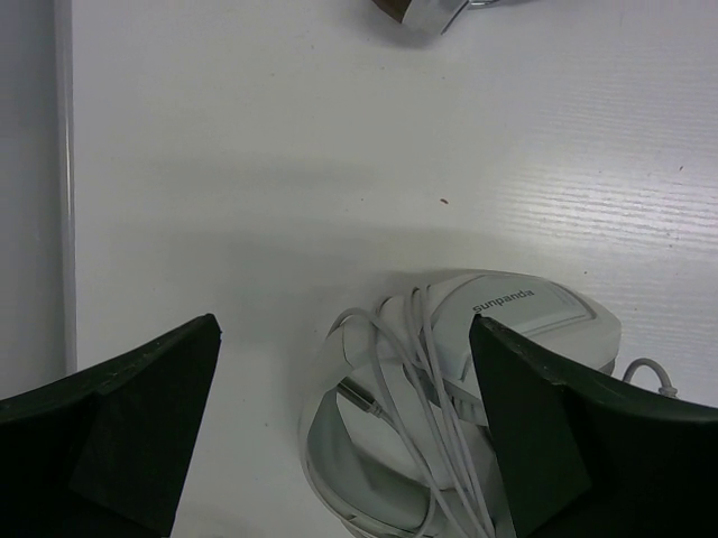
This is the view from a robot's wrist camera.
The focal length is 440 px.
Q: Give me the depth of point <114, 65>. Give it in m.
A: Around 0.319 m
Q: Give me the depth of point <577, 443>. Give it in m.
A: Around 0.076 m
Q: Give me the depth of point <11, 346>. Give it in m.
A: Around 0.397 m
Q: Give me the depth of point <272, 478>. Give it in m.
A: Around 0.340 m
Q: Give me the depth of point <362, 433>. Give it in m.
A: Around 0.315 m
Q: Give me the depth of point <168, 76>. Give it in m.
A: Around 0.312 m
